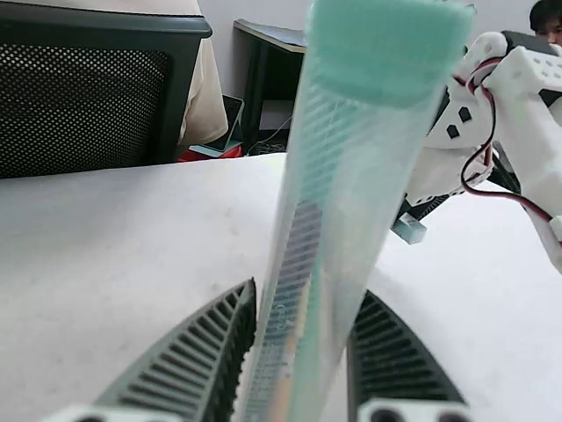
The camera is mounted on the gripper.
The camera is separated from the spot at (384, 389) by 3.5 in.
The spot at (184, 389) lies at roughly 3.5 in from the camera.
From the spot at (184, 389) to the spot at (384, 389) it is 1.7 in.
